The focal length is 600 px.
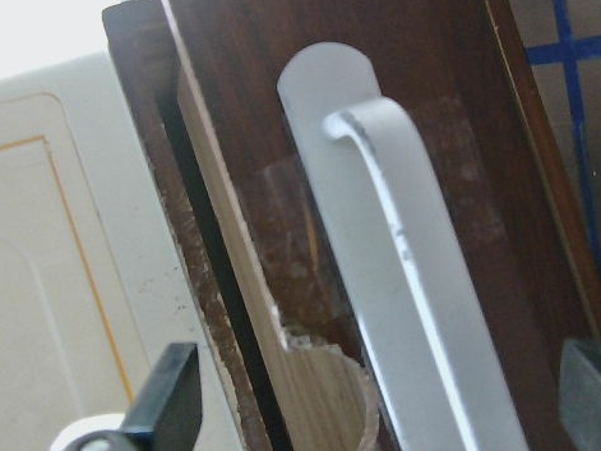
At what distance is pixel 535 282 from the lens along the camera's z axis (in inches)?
12.25

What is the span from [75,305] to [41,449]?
63mm

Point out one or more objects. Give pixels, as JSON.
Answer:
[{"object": "handle", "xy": [389, 263]}]

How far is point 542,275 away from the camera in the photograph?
31.2 cm

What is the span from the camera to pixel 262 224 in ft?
0.56

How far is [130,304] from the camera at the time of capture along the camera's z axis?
279 millimetres

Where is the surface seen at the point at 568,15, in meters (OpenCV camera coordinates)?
(0.128, -0.100, 0.274)

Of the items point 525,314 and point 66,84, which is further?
point 66,84

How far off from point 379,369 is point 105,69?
0.631 feet

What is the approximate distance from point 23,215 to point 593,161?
0.27m

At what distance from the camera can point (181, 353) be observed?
13.7 centimetres

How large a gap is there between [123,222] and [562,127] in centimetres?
22.6

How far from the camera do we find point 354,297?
0.561 feet

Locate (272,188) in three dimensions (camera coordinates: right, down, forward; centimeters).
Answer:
(-0.8, -1.1, 17.0)

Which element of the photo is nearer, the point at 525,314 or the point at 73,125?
the point at 525,314

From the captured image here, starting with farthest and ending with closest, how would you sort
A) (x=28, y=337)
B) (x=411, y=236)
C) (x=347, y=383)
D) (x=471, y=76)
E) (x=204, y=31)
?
(x=471, y=76) > (x=28, y=337) > (x=347, y=383) > (x=204, y=31) > (x=411, y=236)

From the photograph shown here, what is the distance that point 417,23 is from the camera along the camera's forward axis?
18.1 centimetres

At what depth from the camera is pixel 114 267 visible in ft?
0.91
